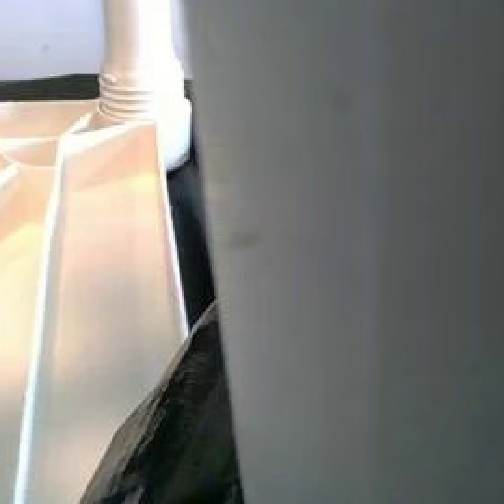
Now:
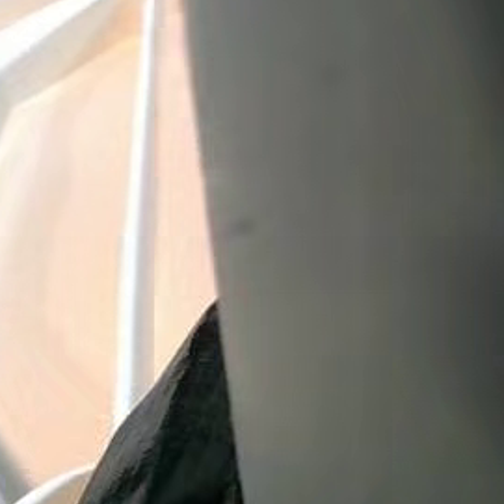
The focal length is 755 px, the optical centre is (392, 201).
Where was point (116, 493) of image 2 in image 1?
on the gripper
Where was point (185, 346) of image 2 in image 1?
on the gripper
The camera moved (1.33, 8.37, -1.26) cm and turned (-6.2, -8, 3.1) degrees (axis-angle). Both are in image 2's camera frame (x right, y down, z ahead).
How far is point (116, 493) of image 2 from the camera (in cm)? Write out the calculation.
Match in image 1: it moves with the camera, so can't triangulate
Depth ≈ 6.2 cm
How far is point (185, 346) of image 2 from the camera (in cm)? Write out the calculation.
Match in image 1: it moves with the camera, so can't triangulate
Depth ≈ 7.3 cm
